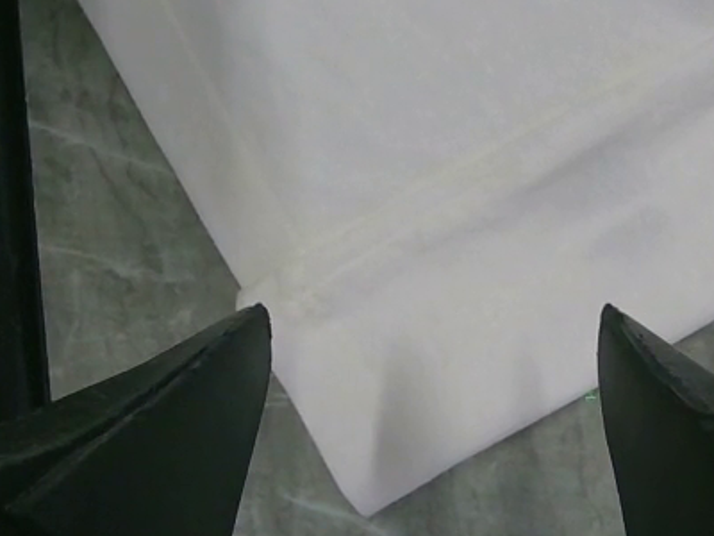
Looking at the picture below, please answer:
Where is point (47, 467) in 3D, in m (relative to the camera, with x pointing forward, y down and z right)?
(0.077, 0.020, -0.031)

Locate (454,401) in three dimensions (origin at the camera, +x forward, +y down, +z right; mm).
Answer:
(232, 44, 32)

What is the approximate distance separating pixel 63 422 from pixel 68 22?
18.8 cm

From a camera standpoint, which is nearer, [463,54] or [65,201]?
[463,54]

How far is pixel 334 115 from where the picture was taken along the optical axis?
0.23 metres

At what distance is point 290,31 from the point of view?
0.750 feet

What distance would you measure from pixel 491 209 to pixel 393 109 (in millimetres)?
45

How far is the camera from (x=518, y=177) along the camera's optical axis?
221mm

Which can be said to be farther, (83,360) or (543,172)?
(83,360)

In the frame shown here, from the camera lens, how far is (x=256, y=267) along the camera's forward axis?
23.9cm

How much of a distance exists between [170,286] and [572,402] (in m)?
0.14

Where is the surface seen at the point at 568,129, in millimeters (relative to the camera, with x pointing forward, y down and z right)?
(216, -44, 67)

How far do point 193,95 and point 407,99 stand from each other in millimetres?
70

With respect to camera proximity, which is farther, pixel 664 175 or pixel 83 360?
pixel 83 360

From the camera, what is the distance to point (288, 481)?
0.24 m

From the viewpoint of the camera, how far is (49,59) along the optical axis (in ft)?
0.80

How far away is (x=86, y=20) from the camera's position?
24.0cm

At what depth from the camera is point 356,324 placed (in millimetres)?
235

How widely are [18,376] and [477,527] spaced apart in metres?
0.16

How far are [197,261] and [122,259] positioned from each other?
26mm

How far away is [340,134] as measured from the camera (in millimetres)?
229
